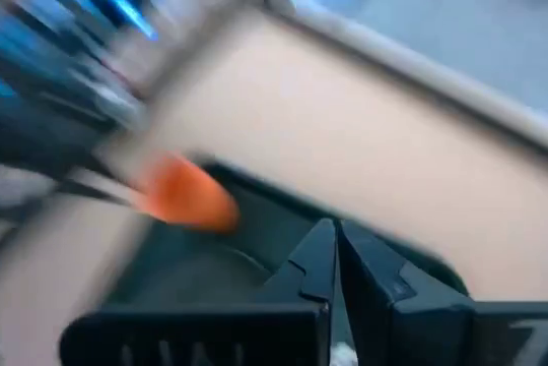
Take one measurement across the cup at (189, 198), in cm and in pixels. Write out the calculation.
Actual size ≈ 7.2 cm
Edges: (181, 224), (200, 168)
Apparent size = sqrt((200 - 181)^2 + (224 - 168)^2) = 59 px
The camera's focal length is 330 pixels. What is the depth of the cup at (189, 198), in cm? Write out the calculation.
Depth = focal length * actual size / apparent size = 330 * 7.2 / 59 = 40.3 cm
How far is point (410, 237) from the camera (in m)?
0.39
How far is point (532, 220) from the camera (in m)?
0.35
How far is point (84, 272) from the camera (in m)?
0.52
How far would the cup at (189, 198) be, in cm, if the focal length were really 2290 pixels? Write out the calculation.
Depth = focal length * actual size / apparent size = 2290 * 7.2 / 59 = 279.5 cm
